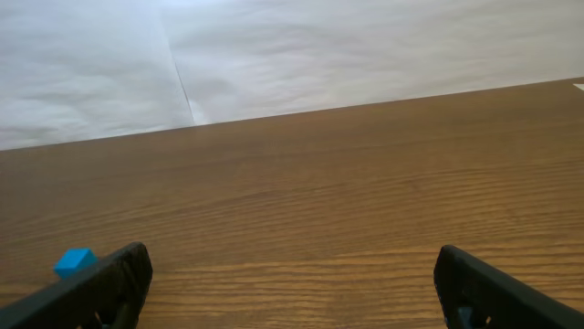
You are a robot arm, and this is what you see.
[request] Along the gripper's pointing direction, would the small blue block lie beyond a 0.07 meters advance? True or false?
[reply] true
[request] Calculate the tool-frame translation, excluding approach, that aligns the gripper with the small blue block.
[reply] 0.233 meters to the left and 0.164 meters down
